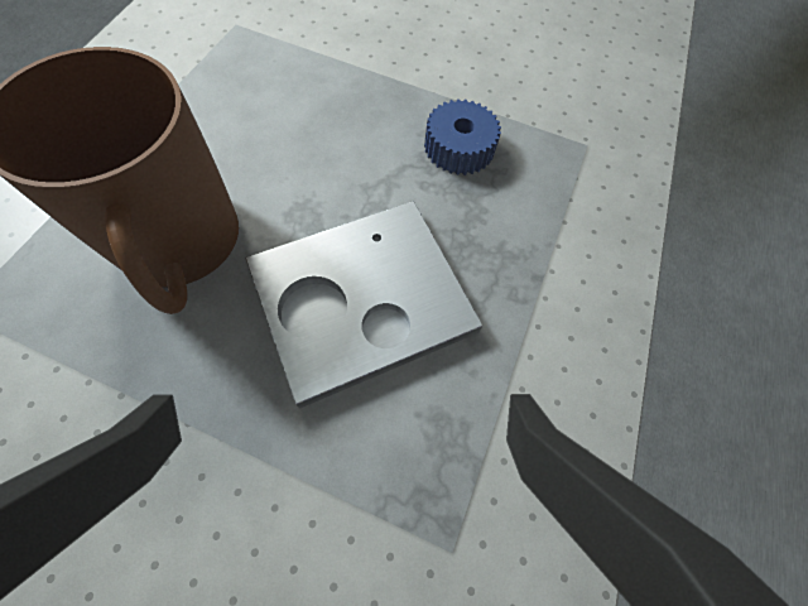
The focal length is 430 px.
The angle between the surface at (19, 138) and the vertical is 1 degree.
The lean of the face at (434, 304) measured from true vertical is 90 degrees.
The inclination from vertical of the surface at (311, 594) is 90 degrees.
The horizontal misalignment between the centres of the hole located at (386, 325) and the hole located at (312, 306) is 2 inches.
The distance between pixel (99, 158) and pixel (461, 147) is 9 inches.
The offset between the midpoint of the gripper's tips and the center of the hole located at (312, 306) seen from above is 4 inches.
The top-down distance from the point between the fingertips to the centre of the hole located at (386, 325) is 3 inches.
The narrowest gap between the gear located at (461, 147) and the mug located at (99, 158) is 6 inches.
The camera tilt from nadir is 24 degrees.
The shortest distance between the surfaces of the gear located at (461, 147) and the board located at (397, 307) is 2 inches.
